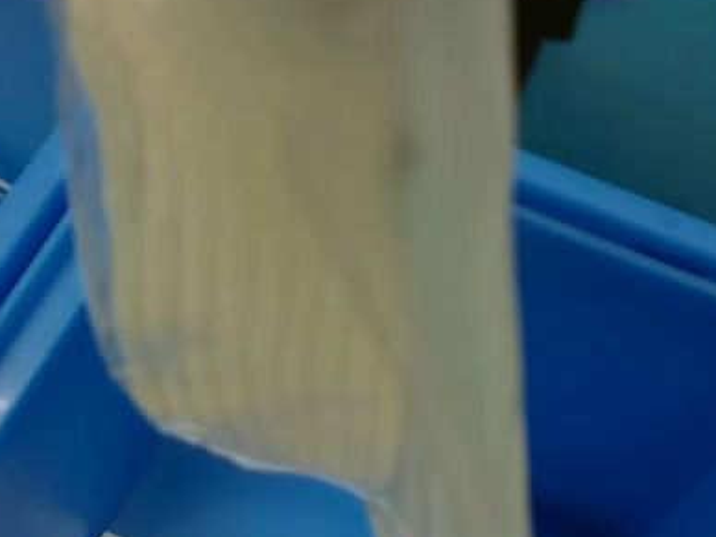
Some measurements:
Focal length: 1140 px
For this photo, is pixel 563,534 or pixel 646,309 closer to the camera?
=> pixel 646,309
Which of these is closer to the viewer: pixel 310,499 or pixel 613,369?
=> pixel 613,369
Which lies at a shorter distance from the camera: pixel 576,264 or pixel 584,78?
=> pixel 576,264
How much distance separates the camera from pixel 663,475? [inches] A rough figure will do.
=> 11
